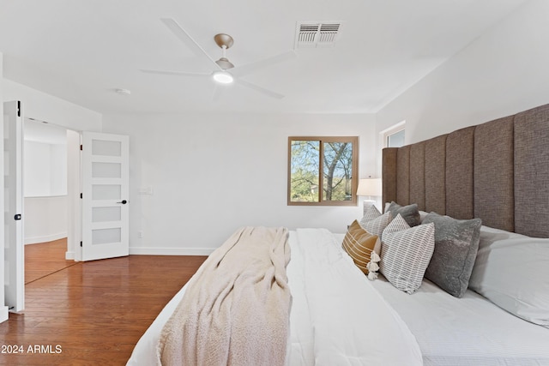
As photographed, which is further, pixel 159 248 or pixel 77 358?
pixel 159 248

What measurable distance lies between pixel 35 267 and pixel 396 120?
556cm

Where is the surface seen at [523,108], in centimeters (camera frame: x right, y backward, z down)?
(159, -143, -48)

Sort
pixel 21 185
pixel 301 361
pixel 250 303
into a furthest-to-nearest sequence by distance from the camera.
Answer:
pixel 21 185, pixel 250 303, pixel 301 361

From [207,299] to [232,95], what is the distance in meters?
2.58

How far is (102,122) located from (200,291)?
158 inches

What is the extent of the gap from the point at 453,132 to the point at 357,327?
1.74 metres

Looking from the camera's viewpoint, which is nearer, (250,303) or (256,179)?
(250,303)

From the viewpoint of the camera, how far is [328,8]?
1.47 meters

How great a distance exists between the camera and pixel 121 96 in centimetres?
308

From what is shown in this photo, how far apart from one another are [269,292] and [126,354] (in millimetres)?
1326

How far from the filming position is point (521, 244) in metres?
1.15

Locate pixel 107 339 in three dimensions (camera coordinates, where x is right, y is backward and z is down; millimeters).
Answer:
(-1340, -1798, 1261)

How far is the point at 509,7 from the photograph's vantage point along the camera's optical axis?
1.45 m

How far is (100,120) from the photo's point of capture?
3.85 m

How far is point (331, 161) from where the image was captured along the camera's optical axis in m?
3.87

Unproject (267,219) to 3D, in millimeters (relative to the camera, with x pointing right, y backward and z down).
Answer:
(-125, -3840, 618)

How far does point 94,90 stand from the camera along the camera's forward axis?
2867 mm

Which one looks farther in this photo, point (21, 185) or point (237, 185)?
point (237, 185)

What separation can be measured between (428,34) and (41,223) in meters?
6.95

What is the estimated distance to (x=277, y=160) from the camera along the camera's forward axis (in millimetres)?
3836

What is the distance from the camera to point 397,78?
8.21ft

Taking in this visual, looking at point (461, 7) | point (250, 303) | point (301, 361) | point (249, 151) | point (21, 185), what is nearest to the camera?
point (301, 361)
